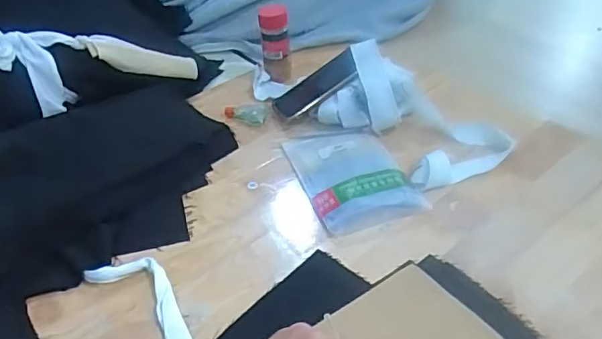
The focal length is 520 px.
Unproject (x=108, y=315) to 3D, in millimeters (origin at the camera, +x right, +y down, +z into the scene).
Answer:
(-182, 138, 494)

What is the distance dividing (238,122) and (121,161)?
16.7 centimetres

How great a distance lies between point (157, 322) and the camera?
18.84 inches

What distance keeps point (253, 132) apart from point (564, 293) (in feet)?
1.34

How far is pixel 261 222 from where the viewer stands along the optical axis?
571mm

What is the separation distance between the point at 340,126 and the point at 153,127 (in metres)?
0.24

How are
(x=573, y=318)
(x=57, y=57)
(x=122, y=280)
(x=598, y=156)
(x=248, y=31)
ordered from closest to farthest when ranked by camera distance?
1. (x=573, y=318)
2. (x=122, y=280)
3. (x=598, y=156)
4. (x=57, y=57)
5. (x=248, y=31)

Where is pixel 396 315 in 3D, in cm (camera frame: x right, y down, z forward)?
(8.5, 13.0, 46.2)

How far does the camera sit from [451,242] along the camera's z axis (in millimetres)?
529

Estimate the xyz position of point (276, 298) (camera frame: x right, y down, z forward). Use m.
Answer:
(-0.023, 0.122, 0.492)

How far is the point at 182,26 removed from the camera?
0.86m

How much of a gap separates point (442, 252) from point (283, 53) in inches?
15.01

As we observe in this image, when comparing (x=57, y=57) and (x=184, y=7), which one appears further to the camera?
(x=184, y=7)

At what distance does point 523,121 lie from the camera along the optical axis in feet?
2.20

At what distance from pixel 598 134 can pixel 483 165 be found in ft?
0.56

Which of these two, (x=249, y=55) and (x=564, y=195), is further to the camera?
(x=249, y=55)

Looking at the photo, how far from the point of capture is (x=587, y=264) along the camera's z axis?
495mm

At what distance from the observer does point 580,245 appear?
1.680 ft

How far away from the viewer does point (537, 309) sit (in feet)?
1.52

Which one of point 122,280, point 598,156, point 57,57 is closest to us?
point 122,280

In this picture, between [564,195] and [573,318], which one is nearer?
[573,318]

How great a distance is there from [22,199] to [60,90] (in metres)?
0.16

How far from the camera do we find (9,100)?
25.24 inches
